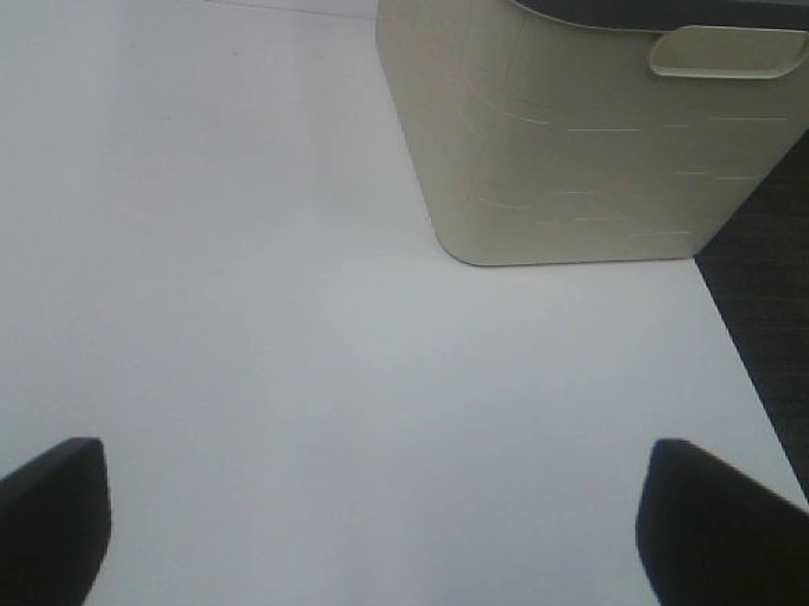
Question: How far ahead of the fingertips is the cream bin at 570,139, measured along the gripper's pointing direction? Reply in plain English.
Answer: Along the gripper's pointing direction, the cream bin at 570,139 lies ahead of the fingertips by 31.1 cm.

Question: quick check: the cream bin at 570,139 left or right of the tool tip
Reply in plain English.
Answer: With the gripper as reference, the cream bin at 570,139 sits to the right.

